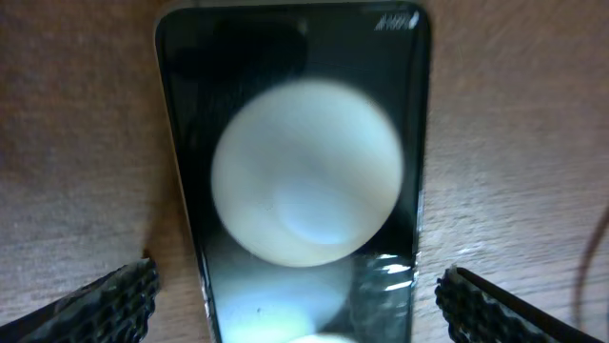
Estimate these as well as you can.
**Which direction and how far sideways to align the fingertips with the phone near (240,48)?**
Best guess: 1.7 centimetres left.

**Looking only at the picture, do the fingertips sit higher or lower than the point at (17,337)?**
The fingertips are higher in the picture.

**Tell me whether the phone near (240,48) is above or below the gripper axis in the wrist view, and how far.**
Estimate: 6.6 centimetres up.

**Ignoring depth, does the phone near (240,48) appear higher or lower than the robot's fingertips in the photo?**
The phone near (240,48) is higher in the photo.

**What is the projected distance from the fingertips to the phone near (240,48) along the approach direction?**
1.8 centimetres ahead.

